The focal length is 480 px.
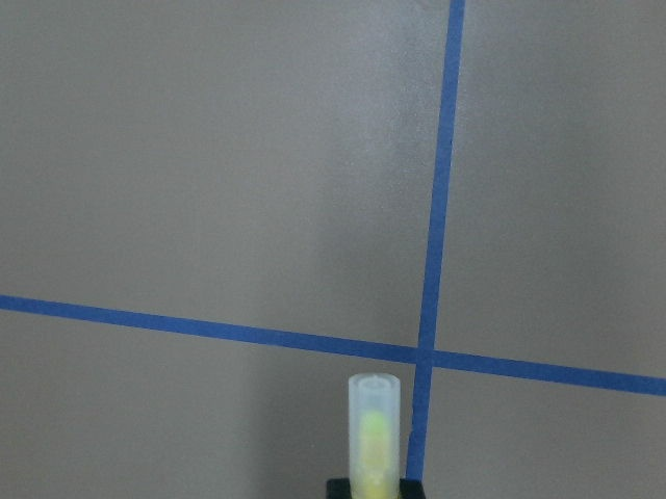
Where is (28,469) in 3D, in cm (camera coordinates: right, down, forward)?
(-20.8, 15.2, 32.6)

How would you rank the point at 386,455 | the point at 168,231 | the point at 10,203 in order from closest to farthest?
the point at 386,455, the point at 168,231, the point at 10,203

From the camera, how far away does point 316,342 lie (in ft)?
1.021

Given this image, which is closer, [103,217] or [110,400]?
[110,400]

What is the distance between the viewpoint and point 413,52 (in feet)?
1.083

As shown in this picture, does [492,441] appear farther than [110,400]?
No

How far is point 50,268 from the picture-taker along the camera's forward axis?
34.6 centimetres

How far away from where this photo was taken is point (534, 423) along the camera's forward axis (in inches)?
11.23

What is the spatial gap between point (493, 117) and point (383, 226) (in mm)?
102

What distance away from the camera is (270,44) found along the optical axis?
347mm

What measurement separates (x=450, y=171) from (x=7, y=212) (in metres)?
0.324

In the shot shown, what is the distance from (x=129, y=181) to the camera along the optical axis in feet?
1.139

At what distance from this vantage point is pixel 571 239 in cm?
29.8

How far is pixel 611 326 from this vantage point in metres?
0.287

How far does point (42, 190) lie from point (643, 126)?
0.417 metres

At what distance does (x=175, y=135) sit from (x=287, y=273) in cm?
13.2

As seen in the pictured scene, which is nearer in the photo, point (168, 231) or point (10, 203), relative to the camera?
point (168, 231)

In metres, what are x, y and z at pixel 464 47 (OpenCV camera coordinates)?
(0.089, -0.136, 0.325)

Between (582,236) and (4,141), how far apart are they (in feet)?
1.377

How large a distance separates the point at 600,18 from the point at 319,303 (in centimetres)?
26.4

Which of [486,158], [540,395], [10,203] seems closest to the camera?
[540,395]

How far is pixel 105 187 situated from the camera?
0.349 metres

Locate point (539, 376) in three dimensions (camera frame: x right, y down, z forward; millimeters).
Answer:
(124, 78, 288)
